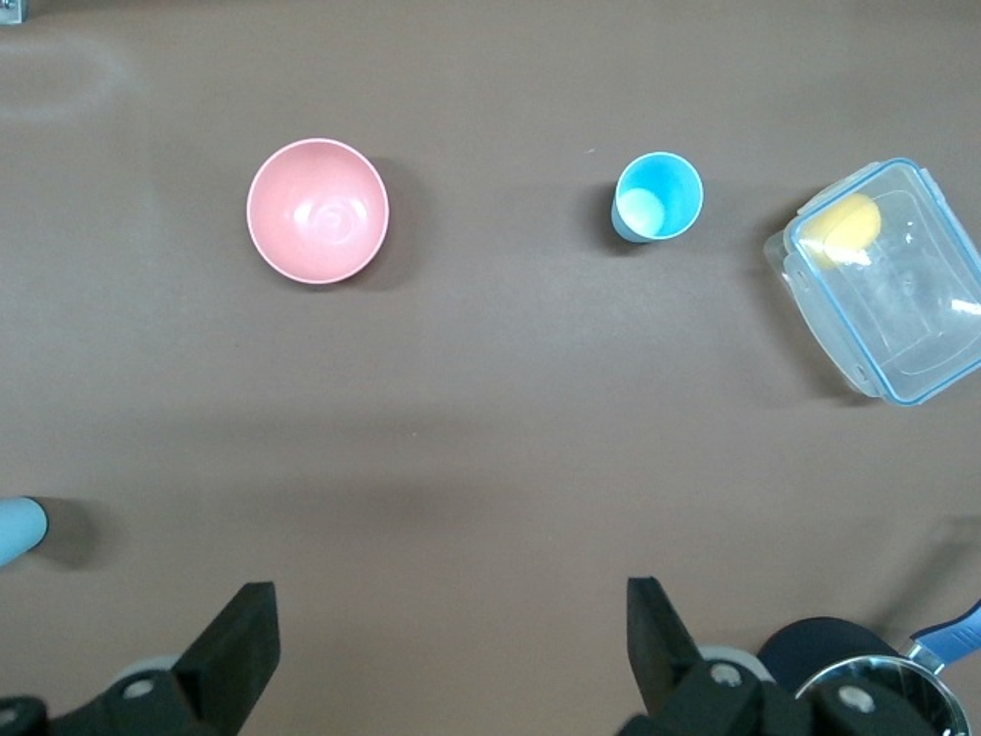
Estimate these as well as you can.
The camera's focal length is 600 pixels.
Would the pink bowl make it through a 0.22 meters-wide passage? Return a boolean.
true

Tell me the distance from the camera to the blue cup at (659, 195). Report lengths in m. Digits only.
0.583

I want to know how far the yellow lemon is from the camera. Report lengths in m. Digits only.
0.534

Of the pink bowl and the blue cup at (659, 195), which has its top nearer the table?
pink bowl

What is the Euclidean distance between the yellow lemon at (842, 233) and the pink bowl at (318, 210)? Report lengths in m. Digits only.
0.497

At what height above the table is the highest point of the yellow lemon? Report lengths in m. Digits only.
0.068

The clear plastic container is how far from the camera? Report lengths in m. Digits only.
0.539

